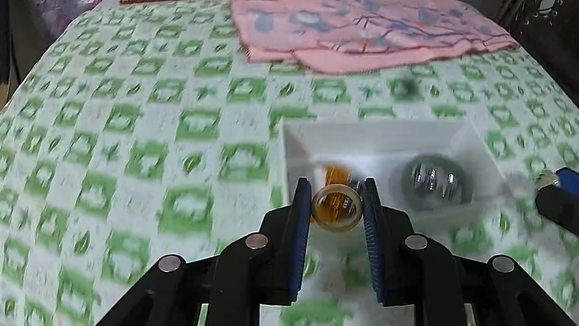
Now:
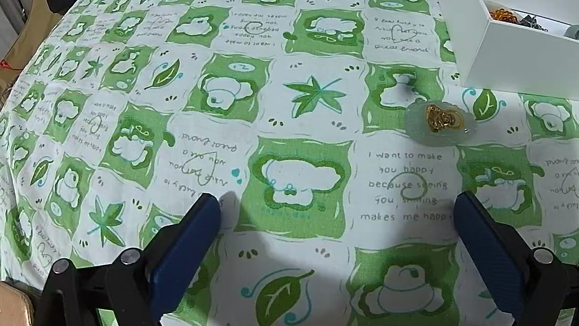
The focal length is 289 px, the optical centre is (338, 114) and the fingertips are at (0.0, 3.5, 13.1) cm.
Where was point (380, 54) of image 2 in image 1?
[224, 232]
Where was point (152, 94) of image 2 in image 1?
[76, 259]
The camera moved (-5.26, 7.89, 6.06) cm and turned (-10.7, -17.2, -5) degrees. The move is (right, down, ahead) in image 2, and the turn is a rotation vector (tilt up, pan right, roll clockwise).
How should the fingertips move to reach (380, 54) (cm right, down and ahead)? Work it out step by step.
In image 1: (224, 232)
Lens distortion: too large to triangulate
Depth by eye: about 16.1 cm
Right of the camera: about 2.4 cm
Down from the camera: about -3.5 cm
Offset = (right, down, depth) - fingertips = (2.4, -3.5, 16.1) - (0.0, 3.5, 13.1) = (2.4, -7.0, 3.0) cm
Would the fingertips close on that exact spot? no
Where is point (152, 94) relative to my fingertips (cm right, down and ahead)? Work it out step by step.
In image 1: (76, 259)
Lens distortion: too large to triangulate
Depth by eye: about 14.7 cm
Right of the camera: about -11.1 cm
Down from the camera: about -1.3 cm
Offset = (right, down, depth) - fingertips = (-11.1, -1.3, 14.7) - (0.0, 3.5, 13.1) = (-11.1, -4.8, 1.6) cm
Would the fingertips close on that exact spot? no
